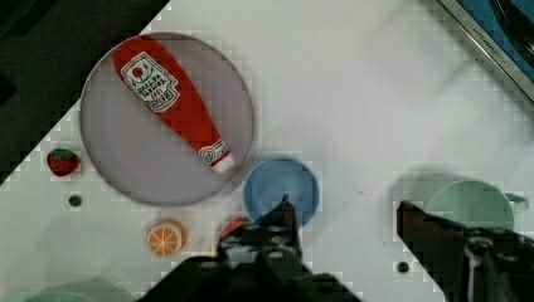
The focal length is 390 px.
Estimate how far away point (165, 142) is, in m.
0.542
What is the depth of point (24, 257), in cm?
54.1
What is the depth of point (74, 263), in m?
0.544
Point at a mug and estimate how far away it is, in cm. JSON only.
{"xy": [470, 204], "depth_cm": 55.8}
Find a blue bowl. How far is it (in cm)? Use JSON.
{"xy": [281, 189], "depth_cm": 55.2}
